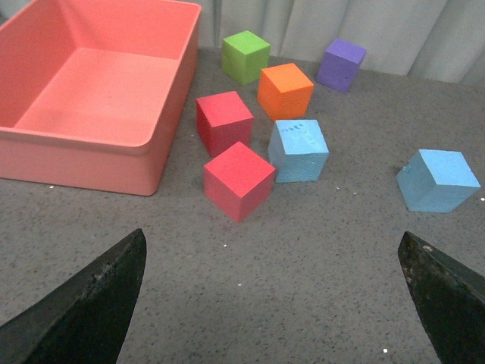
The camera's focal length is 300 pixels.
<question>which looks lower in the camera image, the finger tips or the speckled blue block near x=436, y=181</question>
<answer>The finger tips are lower in the camera image.</answer>
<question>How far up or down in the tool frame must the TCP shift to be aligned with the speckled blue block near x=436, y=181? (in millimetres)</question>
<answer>Go 107 mm down.</answer>
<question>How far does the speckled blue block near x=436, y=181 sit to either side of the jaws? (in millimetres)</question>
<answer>Probably 222 mm to the right.</answer>
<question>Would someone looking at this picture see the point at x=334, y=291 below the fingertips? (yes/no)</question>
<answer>Yes.</answer>
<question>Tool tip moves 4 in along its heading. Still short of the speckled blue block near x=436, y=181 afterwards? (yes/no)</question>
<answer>yes</answer>
